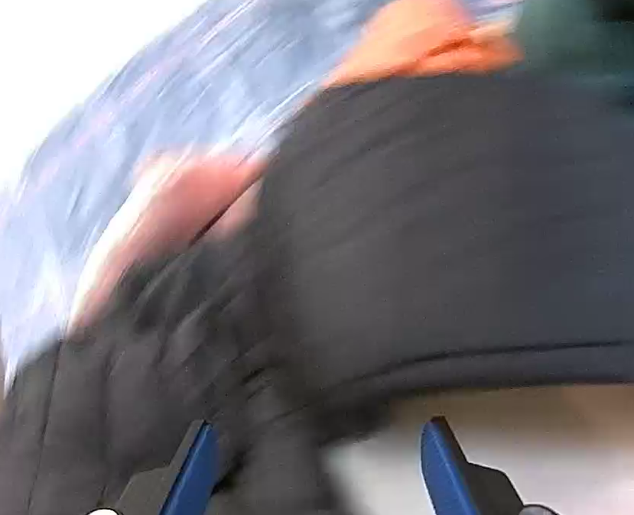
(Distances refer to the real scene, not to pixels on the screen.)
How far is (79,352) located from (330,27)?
91.2 centimetres

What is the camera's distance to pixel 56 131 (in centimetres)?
110.5

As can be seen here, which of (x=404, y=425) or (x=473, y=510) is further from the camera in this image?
(x=404, y=425)

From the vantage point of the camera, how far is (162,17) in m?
1.165

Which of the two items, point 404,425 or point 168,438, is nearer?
point 404,425

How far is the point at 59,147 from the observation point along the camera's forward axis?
3.614 feet

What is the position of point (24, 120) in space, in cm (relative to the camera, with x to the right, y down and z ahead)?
(-88.4, -44.3, 119.7)

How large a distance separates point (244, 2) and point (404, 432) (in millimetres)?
1126

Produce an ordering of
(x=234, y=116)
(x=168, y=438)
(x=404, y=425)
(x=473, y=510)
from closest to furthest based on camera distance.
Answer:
(x=473, y=510) < (x=404, y=425) < (x=168, y=438) < (x=234, y=116)

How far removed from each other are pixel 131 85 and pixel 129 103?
0.167 ft

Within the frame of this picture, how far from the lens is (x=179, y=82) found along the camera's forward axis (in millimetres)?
1051

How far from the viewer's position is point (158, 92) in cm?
105.9

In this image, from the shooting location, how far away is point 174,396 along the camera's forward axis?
241 millimetres

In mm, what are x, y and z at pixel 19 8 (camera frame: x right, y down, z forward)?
(-902, -798, 1091)

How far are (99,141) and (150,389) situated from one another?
100.5 centimetres

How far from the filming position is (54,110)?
47.31 inches

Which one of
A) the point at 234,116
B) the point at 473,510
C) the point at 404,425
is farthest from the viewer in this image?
the point at 234,116

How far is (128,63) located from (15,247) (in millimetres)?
577

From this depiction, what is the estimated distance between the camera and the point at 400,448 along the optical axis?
0.569 feet

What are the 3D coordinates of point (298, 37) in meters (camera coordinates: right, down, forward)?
(-0.042, -0.508, 1.004)

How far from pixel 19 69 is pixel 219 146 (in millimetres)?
773

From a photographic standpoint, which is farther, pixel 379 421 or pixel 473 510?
pixel 379 421

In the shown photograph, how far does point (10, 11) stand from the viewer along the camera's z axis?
108.8cm
